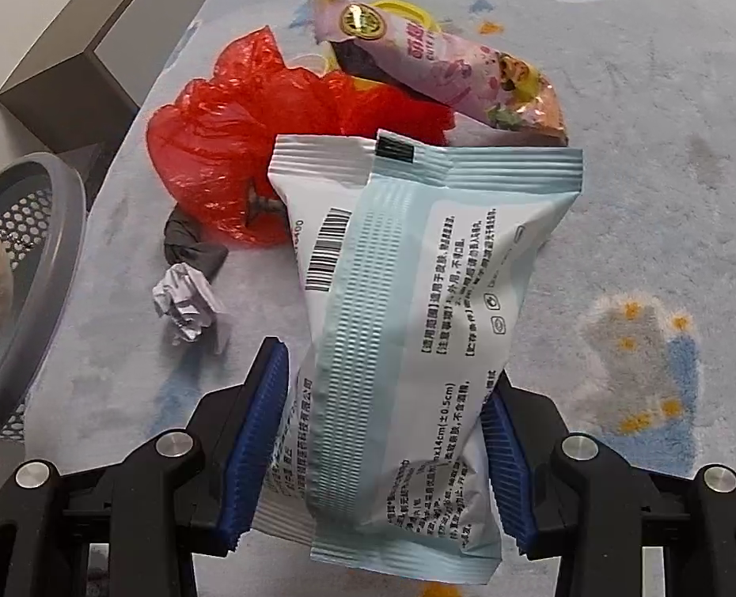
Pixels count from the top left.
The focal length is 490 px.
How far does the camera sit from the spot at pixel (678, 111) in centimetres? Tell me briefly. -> From where the picture was taken, the spot at pixel (678, 111) is about 20.1 centimetres away.
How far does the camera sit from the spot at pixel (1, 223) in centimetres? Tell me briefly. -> From where the picture was taken, the spot at pixel (1, 223) is about 39.2 centimetres away.
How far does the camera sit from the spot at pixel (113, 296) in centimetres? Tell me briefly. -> From where the picture was taken, the spot at pixel (113, 296) is about 26.2 centimetres away.
